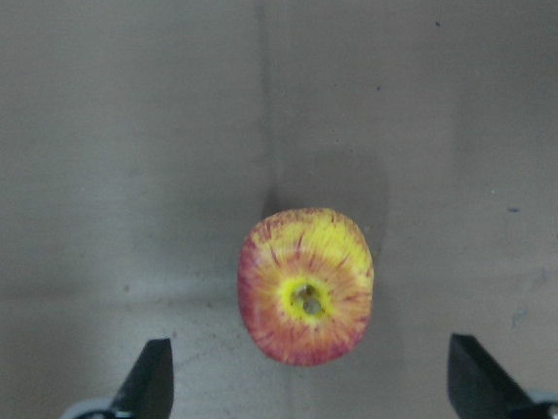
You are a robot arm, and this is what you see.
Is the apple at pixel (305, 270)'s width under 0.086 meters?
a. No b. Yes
b. Yes
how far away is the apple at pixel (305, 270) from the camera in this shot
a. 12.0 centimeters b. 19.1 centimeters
b. 19.1 centimeters
